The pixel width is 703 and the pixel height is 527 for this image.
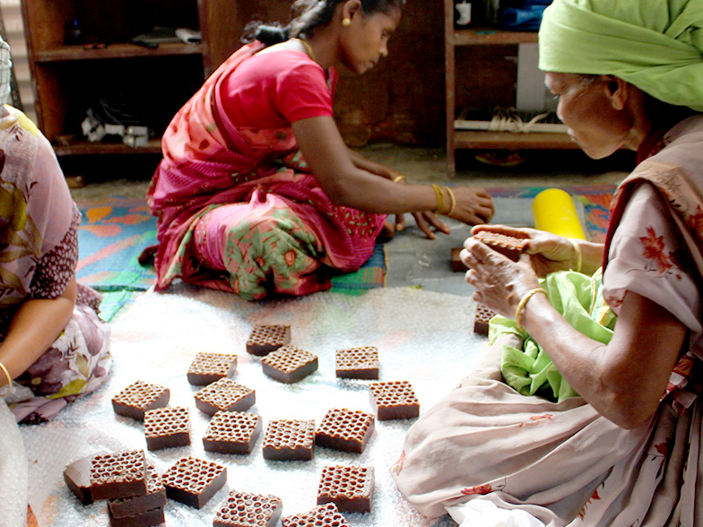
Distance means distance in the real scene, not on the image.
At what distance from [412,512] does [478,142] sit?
277 cm

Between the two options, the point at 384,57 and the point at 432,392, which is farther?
the point at 384,57

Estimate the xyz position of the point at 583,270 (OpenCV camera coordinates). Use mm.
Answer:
(626, 18, 2142)

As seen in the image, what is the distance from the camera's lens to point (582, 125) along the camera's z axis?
166cm

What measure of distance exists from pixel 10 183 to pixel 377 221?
163cm

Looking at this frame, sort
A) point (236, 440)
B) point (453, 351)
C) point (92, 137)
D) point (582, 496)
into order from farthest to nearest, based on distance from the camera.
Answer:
point (92, 137), point (453, 351), point (236, 440), point (582, 496)

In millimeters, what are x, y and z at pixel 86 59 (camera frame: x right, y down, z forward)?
(-1651, -1271, 4744)

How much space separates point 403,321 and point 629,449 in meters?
1.24

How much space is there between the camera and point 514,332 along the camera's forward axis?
7.05 feet

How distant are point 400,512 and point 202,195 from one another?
1.78 m

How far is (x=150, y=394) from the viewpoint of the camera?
7.42ft

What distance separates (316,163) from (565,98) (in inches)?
53.1

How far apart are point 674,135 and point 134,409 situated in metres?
1.57

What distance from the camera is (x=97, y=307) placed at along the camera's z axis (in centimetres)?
263

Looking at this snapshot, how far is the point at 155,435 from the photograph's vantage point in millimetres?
2074

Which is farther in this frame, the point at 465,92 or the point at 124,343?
the point at 465,92

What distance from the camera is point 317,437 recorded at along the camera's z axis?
2.08 m

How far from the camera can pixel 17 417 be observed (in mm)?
2174

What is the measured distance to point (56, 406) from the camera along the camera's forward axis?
2255 mm

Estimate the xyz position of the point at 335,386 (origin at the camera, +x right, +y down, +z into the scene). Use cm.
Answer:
(-5, 38, 242)

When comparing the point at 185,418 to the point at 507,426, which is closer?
the point at 507,426

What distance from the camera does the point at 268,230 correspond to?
286 centimetres

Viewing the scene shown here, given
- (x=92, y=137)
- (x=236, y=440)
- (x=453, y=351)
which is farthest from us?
(x=92, y=137)
